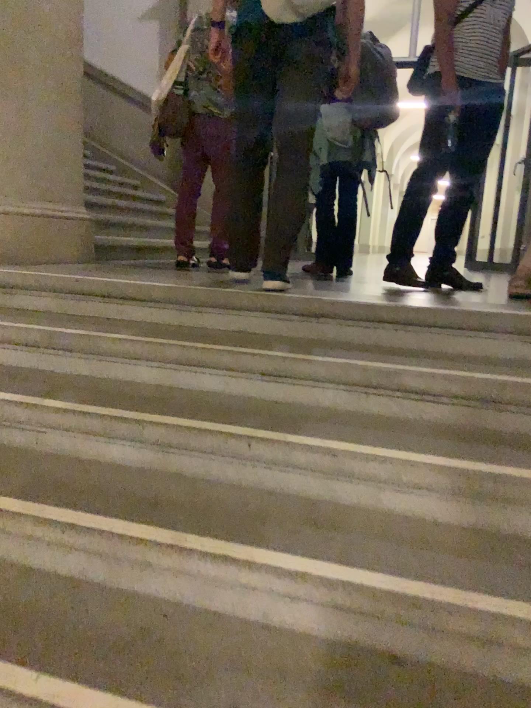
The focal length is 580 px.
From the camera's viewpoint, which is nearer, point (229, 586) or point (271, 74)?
point (229, 586)

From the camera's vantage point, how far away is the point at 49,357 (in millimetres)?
2006

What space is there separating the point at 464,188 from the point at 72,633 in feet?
8.51

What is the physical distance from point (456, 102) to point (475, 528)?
6.79ft

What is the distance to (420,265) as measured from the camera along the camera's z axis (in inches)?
116

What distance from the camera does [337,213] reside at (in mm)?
3594

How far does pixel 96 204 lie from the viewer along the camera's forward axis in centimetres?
468

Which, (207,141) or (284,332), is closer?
(284,332)

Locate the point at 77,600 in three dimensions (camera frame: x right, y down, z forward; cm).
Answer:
(-42, 56, 130)

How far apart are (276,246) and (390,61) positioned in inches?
61.2

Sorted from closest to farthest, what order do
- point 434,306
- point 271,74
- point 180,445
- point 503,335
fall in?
1. point 180,445
2. point 503,335
3. point 434,306
4. point 271,74

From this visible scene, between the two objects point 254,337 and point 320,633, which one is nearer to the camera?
point 320,633

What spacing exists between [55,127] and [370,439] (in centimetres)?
246

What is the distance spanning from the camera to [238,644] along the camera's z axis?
1.18 metres

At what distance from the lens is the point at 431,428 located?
162 cm

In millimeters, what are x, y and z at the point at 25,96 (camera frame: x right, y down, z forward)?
(-1144, -1192, 2791)

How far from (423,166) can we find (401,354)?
4.39ft

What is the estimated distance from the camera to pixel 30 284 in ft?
8.07

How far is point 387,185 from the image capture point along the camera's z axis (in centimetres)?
287

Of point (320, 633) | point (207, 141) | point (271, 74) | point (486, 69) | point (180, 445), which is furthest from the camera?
point (207, 141)

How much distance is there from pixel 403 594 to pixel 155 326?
1322 millimetres

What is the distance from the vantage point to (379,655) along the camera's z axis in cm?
117

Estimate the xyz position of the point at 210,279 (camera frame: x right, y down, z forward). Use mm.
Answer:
(-224, -277, 2418)
